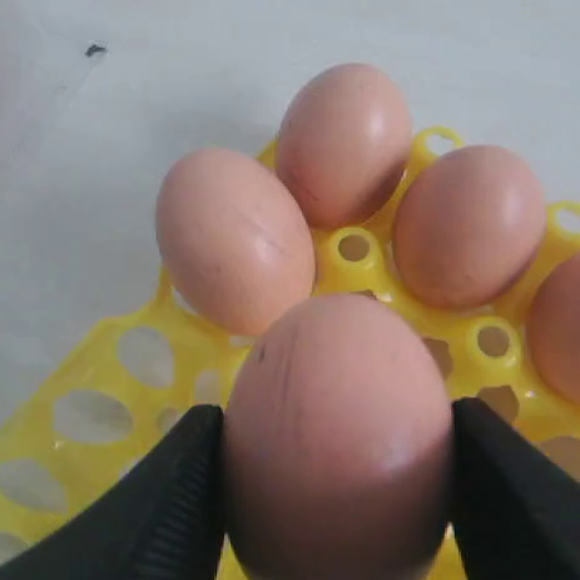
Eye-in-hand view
Prompt: How wide is the smooth brown egg located at x=470, y=224 from the gripper's point of view? Give it in mm.
Response: I'd estimate 47 millimetres.

Prompt: What's the camera's distance to the smooth brown egg located at x=470, y=224? Give it in mm.
Response: Maybe 161 millimetres.

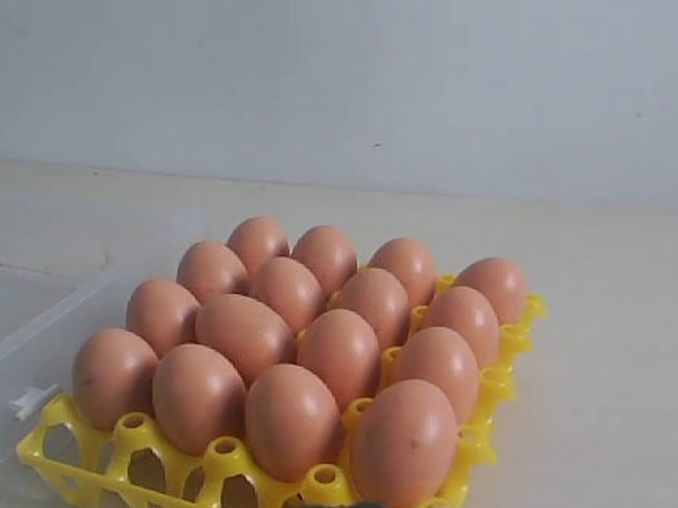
Prompt: What's the camera's distance to the smooth brown egg located at x=200, y=392? Give it in mm.
Response: Maybe 344 millimetres.

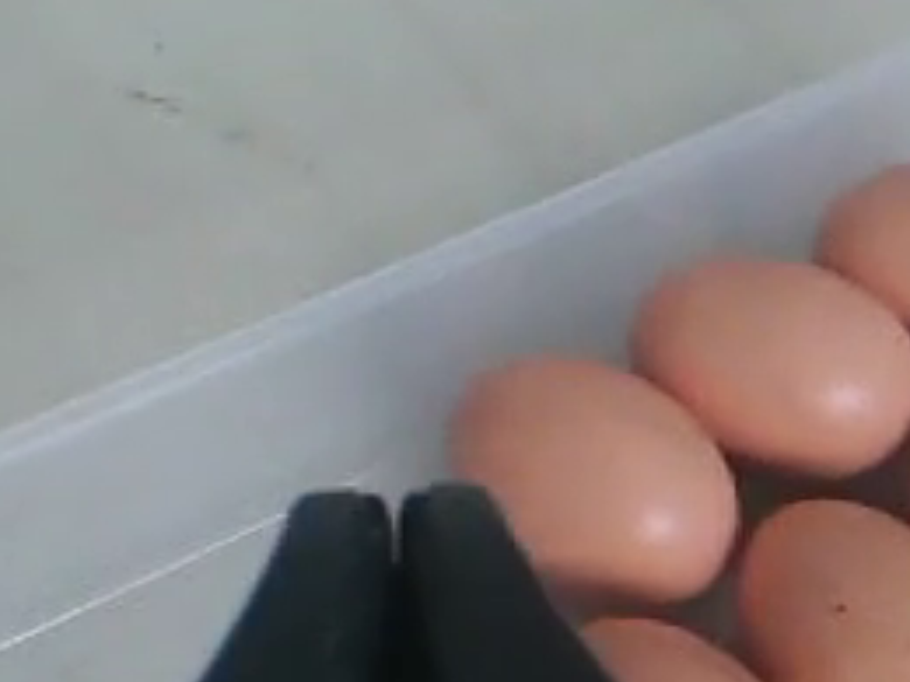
Prompt: What's the camera's distance to the smooth brown egg located at x=806, y=379? Give it in mm.
Response: Maybe 325 millimetres.

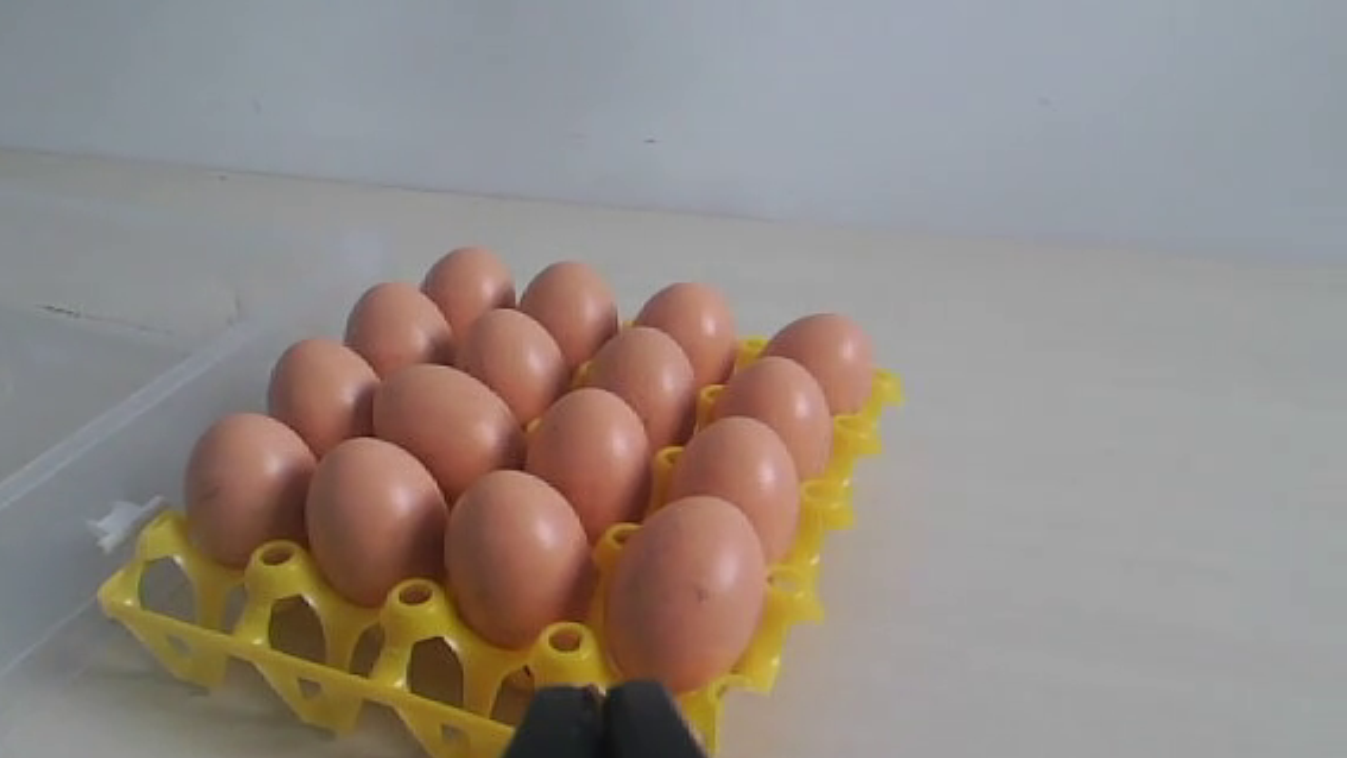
Prompt: What's the camera's distance to the smooth brown egg located at x=378, y=514? Give it in mm.
Response: Maybe 343 millimetres.

